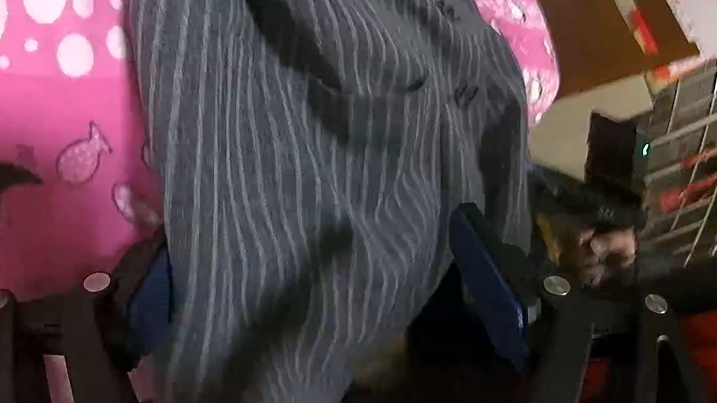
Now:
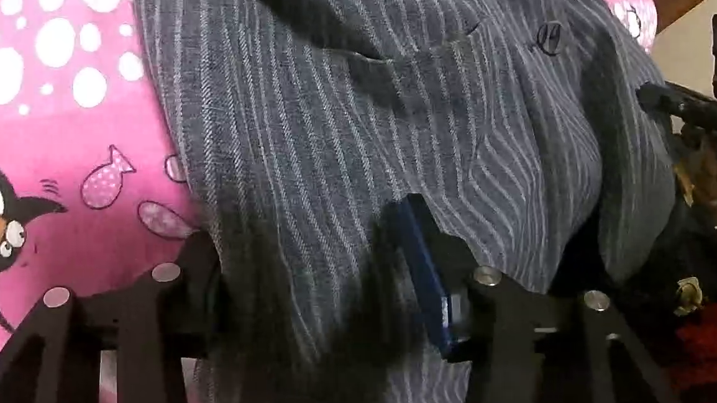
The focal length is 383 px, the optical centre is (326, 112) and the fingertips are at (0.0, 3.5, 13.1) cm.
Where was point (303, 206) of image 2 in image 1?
[261, 209]
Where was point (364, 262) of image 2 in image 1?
[303, 264]
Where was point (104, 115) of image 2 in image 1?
[86, 88]
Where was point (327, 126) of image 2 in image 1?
[290, 142]
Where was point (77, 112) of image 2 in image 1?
[60, 79]
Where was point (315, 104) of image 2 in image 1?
[280, 119]
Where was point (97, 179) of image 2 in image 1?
[74, 153]
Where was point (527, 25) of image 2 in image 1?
[451, 80]
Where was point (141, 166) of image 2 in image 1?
[118, 147]
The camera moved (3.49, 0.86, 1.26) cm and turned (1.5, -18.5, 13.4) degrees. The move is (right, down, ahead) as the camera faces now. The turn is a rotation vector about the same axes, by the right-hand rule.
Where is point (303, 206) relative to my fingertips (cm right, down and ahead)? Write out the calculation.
Match in image 1: (261, 209)
Lens distortion: small
Corrected for the turn = (261, 209) rotated by (-1.5, 18.5, -13.4) degrees = (411, 218)
Disparity in x = 411 - 303 = 108 px
Pixels from centre = 411 - 326 = 85 px
Depth = (focal length * move right - pixels from centre * move ahead) / disparity = (383 * 3.49 - 85 * 1.26) / 108 = (1336.67 - 107.1) / 108 = 1229.57 / 108 = 11.4 cm
Right of the camera = (x - centre x) * depth / focal length = (303 - 326) * 11.4 / 383 = -0.7 cm
Down from the camera = (y - centre y) * depth / focal length = (206 - 112) * 11.4 / 383 = 2.8 cm
Offset = (right, down, depth) - fingertips = (-0.7, 2.8, 11.4) - (0.0, 3.5, 13.1) = (-0.7, -0.7, -1.7) cm
Would closing now pinch that exact spot? maybe
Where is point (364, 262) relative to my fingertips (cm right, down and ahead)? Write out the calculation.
Match in image 1: (303, 264)
Lens distortion: small
Corrected for the turn = (303, 264) rotated by (-1.5, 18.5, -13.4) degrees = (469, 270)
Disparity in x = 469 - 364 = 105 px
Pixels from centre = 469 - 326 = 143 px
Depth = (focal length * move right - pixels from centre * move ahead) / disparity = (383 * 3.49 - 143 * 1.26) / 105 = (1336.67 - 180.18) / 105 = 1156.49 / 105 = 11.0 cm
Right of the camera ~ 1.2 cm
Down from the camera ~ 4.6 cm
Offset = (right, down, depth) - fingertips = (1.2, 4.6, 11.0) - (0.0, 3.5, 13.1) = (1.2, 1.1, -2.1) cm
Would closing now pinch that exact spot? yes
